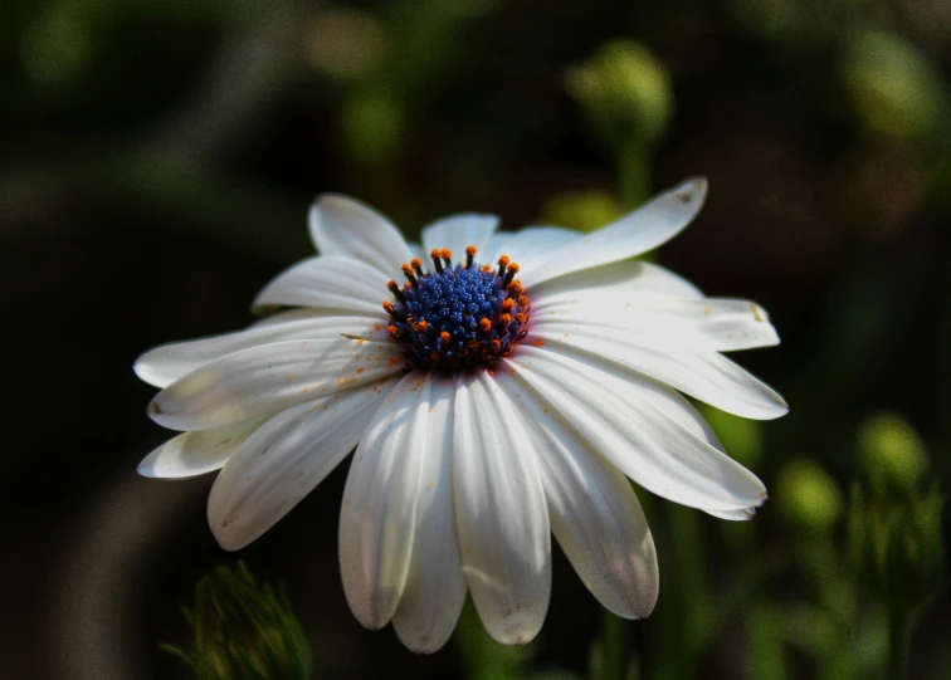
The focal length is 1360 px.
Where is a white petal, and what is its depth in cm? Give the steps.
Position in the image: (433, 539)
Endpoints: (425, 652), (443, 378)
Apparent size = √((443 - 425)² + (652 - 378)²) = 275 px
Physical size ≈ 2.4 cm
Distance = focal length × physical size / apparent size = 1360 × 2.4 / 275 = 11.9 cm
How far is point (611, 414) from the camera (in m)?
0.125
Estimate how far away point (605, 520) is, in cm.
12.0
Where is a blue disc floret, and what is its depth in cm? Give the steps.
Position in the image: (457, 312)
Endpoints: (390, 322), (530, 302)
Apparent size = √((530 - 390)² + (322 - 302)²) = 141 px
Physical size ≈ 1.4 cm
Distance = focal length × physical size / apparent size = 1360 × 1.4 / 141 = 13.5 cm
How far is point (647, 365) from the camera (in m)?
0.129
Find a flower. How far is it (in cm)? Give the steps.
Position in the image: (473, 410)
Endpoints: (156, 420), (775, 395)
Apparent size = √((775 - 156)² + (420 - 395)²) = 620 px
Physical size ≈ 5.8 cm
Distance = focal length × physical size / apparent size = 1360 × 5.8 / 620 = 12.7 cm
